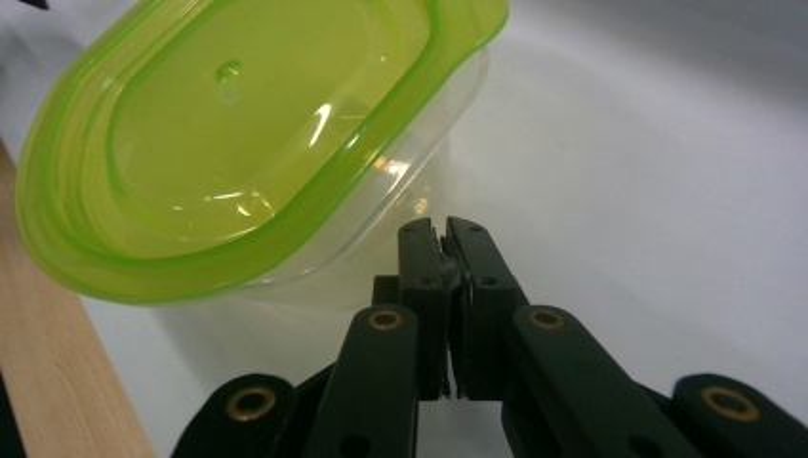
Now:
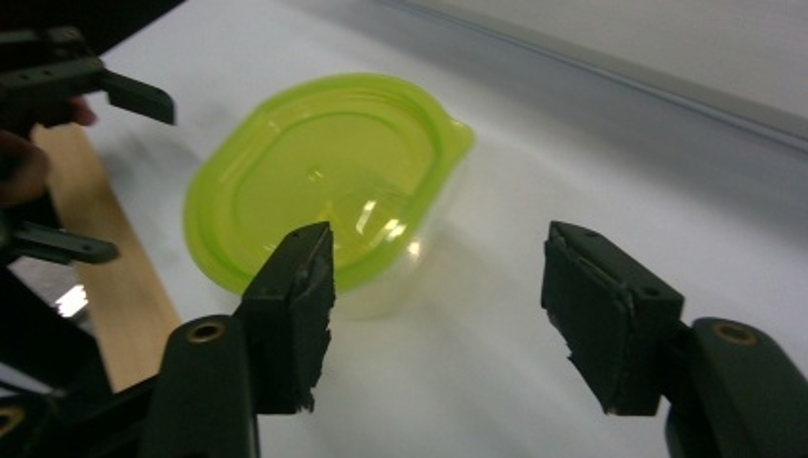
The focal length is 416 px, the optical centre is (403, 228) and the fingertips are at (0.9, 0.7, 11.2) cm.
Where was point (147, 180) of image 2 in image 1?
[24, 86]
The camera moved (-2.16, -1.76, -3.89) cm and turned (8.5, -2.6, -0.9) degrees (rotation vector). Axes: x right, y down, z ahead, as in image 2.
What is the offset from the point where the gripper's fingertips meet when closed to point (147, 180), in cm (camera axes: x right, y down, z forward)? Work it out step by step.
Same point in image 1: (24, 86)
Lens distortion: small
Corrected for the turn = (24, 86) rotated by (-8.5, 2.6, 0.9) degrees = (72, 151)
Shift in x = 72 - 147 = -75 px
Pixels from centre = 72 - 403 = -331 px
Depth = (focal length * move right - pixels from centre * move ahead) / shift = (416 * (-2.16) - (-331) * (-3.89)) / (-75) = (-898.56 - 1287.59) / (-75) = -2186.15 / (-75) = 29.1 cm
Right of the camera = (x - centre x) * depth / focal length = (147 - 403) * 29.1 / 416 = -17.9 cm
Down from the camera = (y - centre y) * depth / focal length = (180 - 228) * 29.1 / 416 = -3.4 cm
Offset = (right, down, depth) - fingertips = (-17.9, -3.4, 29.1) - (0.9, 0.7, 11.2) = (-18.8, -4.1, 17.9) cm
If I closed now, would that point be between the fingertips? no
